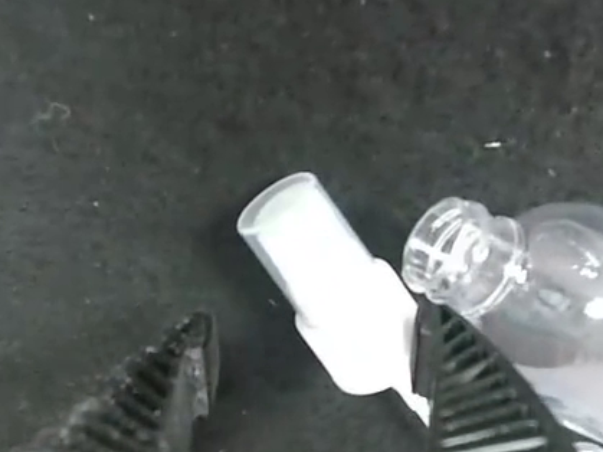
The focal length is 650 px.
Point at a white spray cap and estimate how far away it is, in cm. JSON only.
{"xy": [317, 268], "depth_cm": 12.3}
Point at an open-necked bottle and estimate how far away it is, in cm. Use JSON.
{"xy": [590, 326], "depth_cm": 12.7}
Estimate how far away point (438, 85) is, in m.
0.13
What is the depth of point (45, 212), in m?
0.12
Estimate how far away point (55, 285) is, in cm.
13.0
